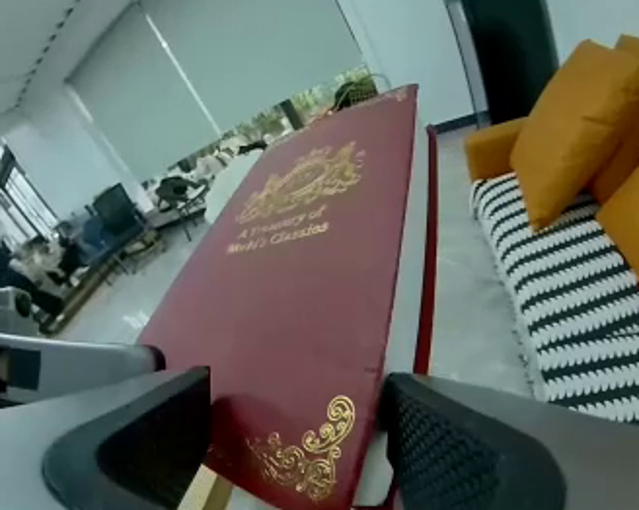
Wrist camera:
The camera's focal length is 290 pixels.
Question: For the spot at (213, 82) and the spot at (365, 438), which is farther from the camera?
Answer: The spot at (213, 82)

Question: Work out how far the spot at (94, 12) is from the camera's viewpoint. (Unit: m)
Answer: Approximately 1.98 metres

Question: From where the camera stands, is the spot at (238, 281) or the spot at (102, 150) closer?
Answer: The spot at (238, 281)

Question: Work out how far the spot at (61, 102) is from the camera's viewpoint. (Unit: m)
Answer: Approximately 2.72 metres

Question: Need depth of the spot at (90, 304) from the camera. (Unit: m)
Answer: Approximately 3.02 metres

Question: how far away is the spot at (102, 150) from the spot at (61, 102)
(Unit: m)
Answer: Approximately 0.88 metres

